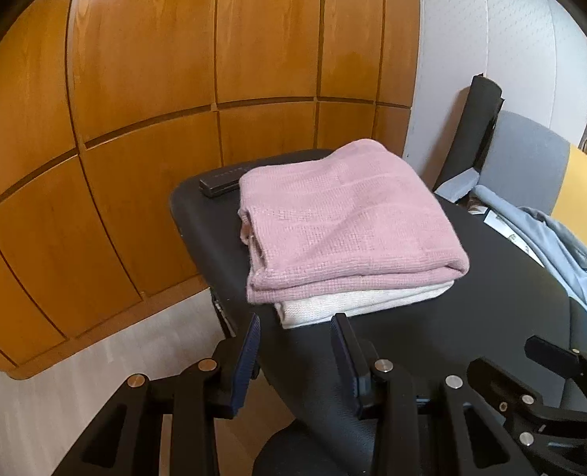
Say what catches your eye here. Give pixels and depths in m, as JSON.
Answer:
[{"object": "folded pink cloth", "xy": [339, 220], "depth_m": 0.230}, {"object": "folded white cloth", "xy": [355, 303], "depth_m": 0.222}, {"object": "black table", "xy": [497, 287], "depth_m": 0.294}]

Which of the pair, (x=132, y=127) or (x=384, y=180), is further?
(x=132, y=127)

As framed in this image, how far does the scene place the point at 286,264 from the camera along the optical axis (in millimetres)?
190

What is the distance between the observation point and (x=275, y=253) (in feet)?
0.644

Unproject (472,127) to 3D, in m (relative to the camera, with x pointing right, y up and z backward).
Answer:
(0.816, 0.528, -0.806)

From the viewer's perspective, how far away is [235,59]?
518mm

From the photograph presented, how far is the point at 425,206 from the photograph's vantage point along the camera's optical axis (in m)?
0.245

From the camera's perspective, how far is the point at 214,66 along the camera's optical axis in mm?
501

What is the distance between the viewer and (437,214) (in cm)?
24.2

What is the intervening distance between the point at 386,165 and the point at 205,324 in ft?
2.642

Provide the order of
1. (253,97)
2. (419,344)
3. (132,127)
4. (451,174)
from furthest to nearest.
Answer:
(451,174) > (253,97) > (132,127) > (419,344)

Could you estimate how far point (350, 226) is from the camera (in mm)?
218

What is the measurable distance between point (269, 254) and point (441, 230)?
185 millimetres

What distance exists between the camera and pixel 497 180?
2.374 ft

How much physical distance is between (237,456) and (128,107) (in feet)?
3.296

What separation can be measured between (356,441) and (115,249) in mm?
767

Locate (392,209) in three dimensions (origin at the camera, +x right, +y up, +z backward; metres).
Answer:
(0.102, 0.031, -0.234)

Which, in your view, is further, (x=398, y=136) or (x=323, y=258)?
(x=398, y=136)
